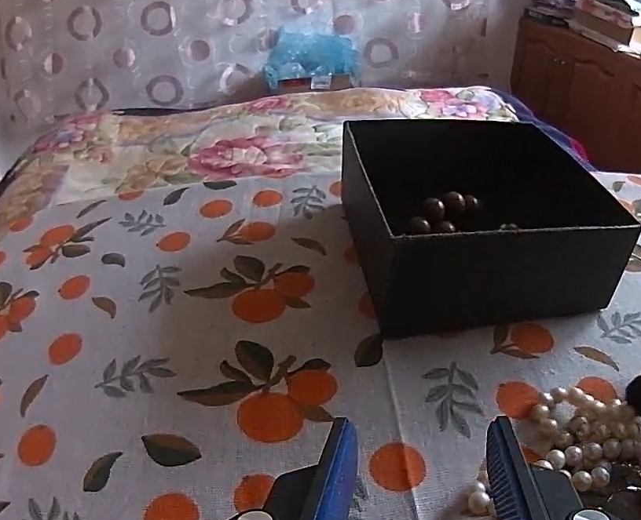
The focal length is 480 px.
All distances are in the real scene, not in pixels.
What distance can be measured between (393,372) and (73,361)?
157 millimetres

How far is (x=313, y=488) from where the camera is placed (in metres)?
0.085

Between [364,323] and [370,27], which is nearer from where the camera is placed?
[364,323]

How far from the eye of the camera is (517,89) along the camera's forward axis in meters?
2.120

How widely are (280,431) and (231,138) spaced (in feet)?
3.627

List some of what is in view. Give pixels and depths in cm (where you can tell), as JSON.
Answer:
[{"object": "black open box", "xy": [488, 229]}, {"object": "floral quilt", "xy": [236, 139], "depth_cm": 119.1}]

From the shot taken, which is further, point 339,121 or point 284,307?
point 339,121

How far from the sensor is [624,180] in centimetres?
35.2

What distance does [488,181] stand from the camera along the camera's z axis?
305 mm

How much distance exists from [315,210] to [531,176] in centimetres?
14.3

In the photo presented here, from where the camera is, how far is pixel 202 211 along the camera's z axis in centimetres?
31.7

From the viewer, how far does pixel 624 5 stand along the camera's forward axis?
1323 millimetres

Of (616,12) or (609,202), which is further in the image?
(616,12)

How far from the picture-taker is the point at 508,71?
2117 mm

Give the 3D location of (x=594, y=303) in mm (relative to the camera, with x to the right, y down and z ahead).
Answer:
(142, 21, 223)

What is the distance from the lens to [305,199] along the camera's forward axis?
322mm

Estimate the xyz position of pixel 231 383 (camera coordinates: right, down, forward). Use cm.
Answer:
(-4.0, 5.2, 20.3)

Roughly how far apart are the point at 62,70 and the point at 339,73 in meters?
1.210
